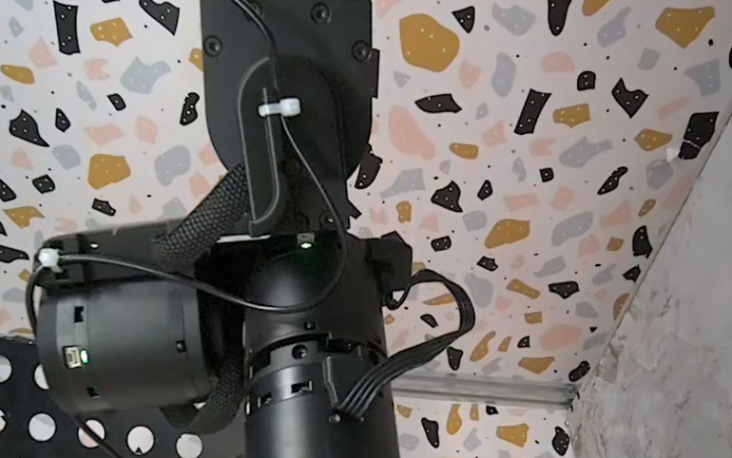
Question: What's the distance to the spot at pixel (518, 256) from the camera position? A rough figure will do.
Answer: 83 cm

Question: Which has more distance from the camera: the spot at pixel (483, 385) or the spot at pixel (714, 401)?
Answer: The spot at pixel (483, 385)

Question: Which is the far one, the spot at pixel (631, 205) or the spot at pixel (617, 7)?
Answer: The spot at pixel (631, 205)

Question: what is distance of the spot at pixel (12, 61) to the camera
A rough figure will do.
Answer: 73 cm

Question: Are the camera and the spot at pixel (444, 35) separated by more than 130 cm? True or false?
Answer: False

Question: Determine the distance from the spot at pixel (483, 385) to the spot at pixel (444, 35). A rough figure will do.
Answer: 51 cm

